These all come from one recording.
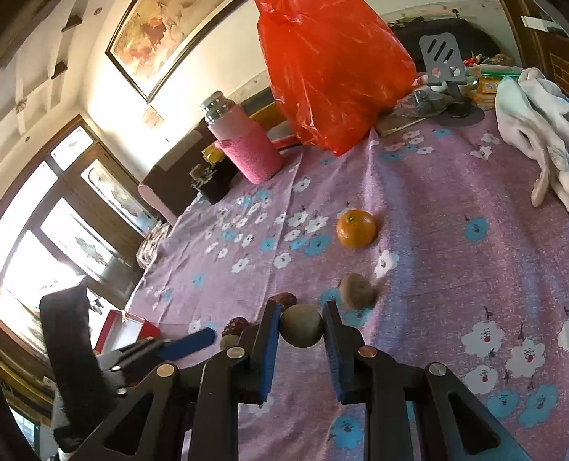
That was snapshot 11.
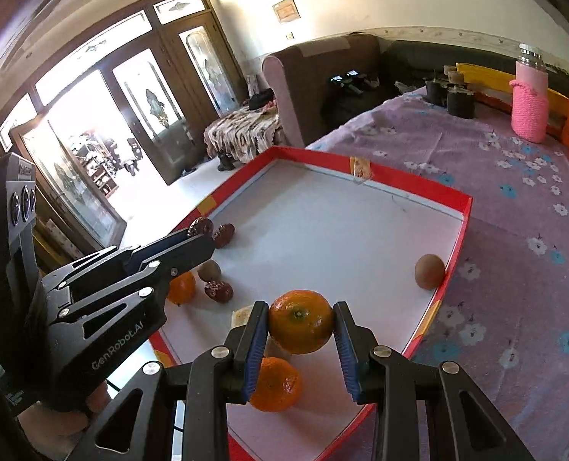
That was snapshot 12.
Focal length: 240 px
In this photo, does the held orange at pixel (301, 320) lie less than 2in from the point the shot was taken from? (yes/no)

no

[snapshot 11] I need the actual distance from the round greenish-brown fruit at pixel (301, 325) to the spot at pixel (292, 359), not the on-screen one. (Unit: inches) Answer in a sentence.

A straight line from the round greenish-brown fruit at pixel (301, 325) to the spot at pixel (292, 359) would be 3.0in long.

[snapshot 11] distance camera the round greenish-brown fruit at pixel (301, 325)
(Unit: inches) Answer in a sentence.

The round greenish-brown fruit at pixel (301, 325) is at a depth of 4.1in.

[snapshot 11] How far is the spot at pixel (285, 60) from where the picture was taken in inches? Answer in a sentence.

Looking through the camera, the spot at pixel (285, 60) is about 10.6in away.

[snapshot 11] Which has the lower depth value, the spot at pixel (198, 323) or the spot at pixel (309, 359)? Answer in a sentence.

Between the spot at pixel (198, 323) and the spot at pixel (309, 359), the one that comes first in depth is the spot at pixel (309, 359).

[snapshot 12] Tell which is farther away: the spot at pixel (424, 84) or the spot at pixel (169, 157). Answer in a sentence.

Looking at the spot at pixel (424, 84) and the spot at pixel (169, 157), the one further back is the spot at pixel (169, 157).

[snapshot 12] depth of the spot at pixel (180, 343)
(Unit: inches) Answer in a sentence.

Seen from the camera, the spot at pixel (180, 343) lies at a depth of 7.0in.

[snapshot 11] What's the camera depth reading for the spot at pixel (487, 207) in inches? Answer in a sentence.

Judging by eye, the spot at pixel (487, 207) is 5.3in from the camera.

